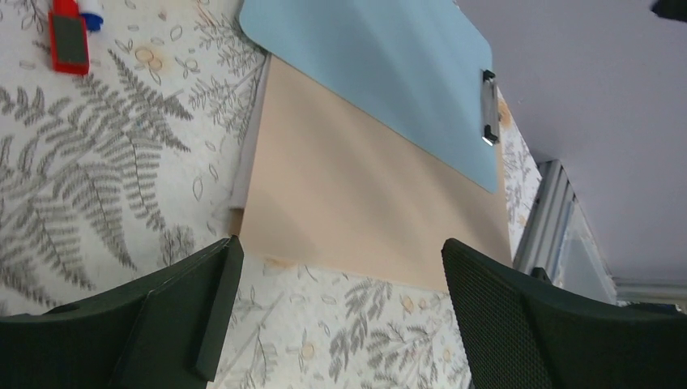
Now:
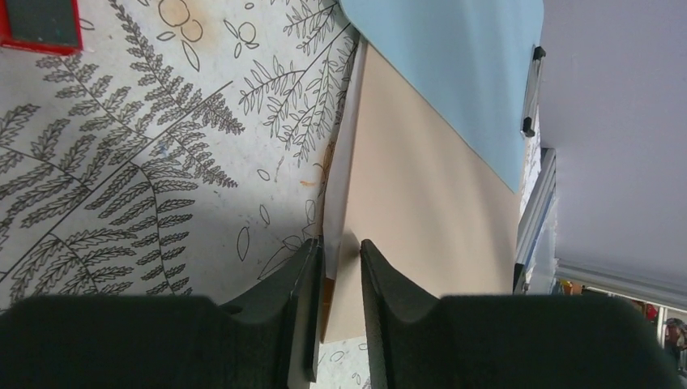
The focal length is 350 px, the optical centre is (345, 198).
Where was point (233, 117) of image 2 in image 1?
[185, 111]
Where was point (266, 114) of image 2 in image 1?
[209, 110]
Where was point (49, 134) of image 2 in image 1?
[76, 112]
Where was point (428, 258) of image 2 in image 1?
[378, 225]
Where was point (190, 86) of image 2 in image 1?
[155, 92]
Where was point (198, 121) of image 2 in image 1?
[161, 111]
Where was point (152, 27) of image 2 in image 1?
[132, 63]
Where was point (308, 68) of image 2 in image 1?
[239, 84]
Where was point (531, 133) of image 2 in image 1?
[495, 138]
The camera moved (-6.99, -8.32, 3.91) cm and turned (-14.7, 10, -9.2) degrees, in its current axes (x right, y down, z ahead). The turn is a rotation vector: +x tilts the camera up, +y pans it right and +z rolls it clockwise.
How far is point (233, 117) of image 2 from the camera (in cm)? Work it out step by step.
Match in image 1: (185, 111)
Lens distortion: small
Without the rotation = (185, 111) rotated by (14.7, -10, 9.2) degrees = (106, -47)
Disparity in y = -47 - 117 = -164 px
Pixels from centre = -47 - 198 = -245 px
Depth = (focal length * move down - pixels from centre * move ahead) / disparity = (350 * (-8.32) - (-245) * 3.91) / (-164) = (-2912 - (-957.95)) / (-164) = -1954.05 / (-164) = 11.9 cm
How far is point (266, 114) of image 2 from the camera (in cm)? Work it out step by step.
Match in image 1: (209, 110)
Lens distortion: small
Without the rotation = (209, 110) rotated by (14.7, -10, 9.2) degrees = (138, -41)
Disparity in y = -41 - 114 = -155 px
Pixels from centre = -41 - 198 = -239 px
Depth = (focal length * move down - pixels from centre * move ahead) / disparity = (350 * (-8.32) - (-239) * 3.91) / (-155) = (-2912 - (-934.49)) / (-155) = -1977.51 / (-155) = 12.8 cm
